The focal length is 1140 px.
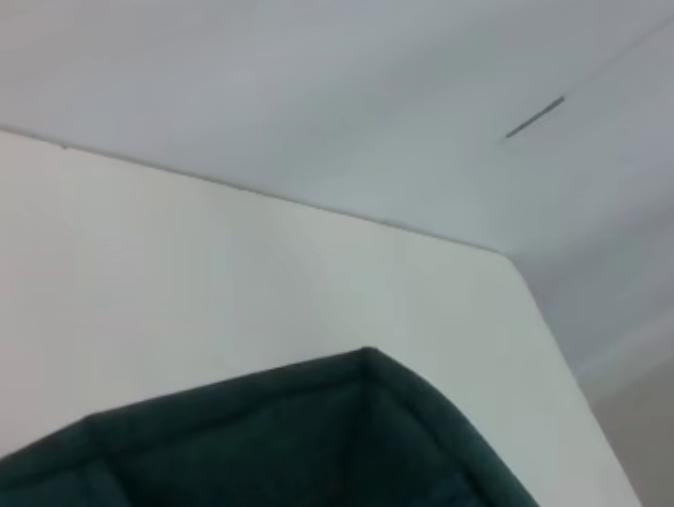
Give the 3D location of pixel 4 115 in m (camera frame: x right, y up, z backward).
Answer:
(-0.139, 0.057, -0.492)

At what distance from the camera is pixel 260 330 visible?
0.580 meters

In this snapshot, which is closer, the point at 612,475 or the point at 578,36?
the point at 578,36

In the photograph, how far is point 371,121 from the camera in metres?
0.620

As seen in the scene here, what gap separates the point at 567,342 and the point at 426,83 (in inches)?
27.07

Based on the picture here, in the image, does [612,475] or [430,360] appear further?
[612,475]

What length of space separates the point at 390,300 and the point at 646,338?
0.731 metres

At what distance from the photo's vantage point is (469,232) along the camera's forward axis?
0.838 meters

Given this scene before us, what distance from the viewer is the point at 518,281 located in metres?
0.915

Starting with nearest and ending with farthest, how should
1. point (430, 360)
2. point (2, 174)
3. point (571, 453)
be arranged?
1. point (2, 174)
2. point (430, 360)
3. point (571, 453)

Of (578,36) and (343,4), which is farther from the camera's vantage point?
(578,36)

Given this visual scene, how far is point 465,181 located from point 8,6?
375 millimetres

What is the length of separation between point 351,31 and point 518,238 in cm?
38.9

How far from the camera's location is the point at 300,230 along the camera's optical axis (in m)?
0.667

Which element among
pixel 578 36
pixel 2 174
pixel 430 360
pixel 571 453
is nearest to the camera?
pixel 2 174

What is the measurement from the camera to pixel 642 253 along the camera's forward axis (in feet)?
3.424

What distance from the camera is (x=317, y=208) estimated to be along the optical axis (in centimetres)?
69.6

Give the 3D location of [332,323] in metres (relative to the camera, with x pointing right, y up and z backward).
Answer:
(-0.003, -0.039, -0.643)

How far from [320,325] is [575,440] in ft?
0.972

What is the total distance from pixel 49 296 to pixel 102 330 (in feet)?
0.089

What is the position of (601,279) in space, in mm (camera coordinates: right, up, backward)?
(248, -25, -1073)

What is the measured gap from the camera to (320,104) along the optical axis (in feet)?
1.917

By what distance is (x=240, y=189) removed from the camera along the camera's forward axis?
2.080 ft
